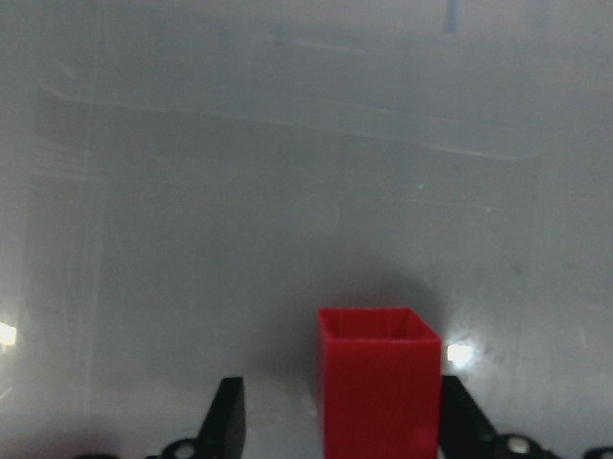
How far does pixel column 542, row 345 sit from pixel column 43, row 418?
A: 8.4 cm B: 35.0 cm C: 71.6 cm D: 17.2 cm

D

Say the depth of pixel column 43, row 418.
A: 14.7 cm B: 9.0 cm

A

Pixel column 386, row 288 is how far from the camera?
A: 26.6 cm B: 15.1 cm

B

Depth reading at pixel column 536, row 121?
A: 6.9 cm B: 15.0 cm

B

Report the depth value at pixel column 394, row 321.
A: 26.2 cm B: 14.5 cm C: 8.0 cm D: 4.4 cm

B

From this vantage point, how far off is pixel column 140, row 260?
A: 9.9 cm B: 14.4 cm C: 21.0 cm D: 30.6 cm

B

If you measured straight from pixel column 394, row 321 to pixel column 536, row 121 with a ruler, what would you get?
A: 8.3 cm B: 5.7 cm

A

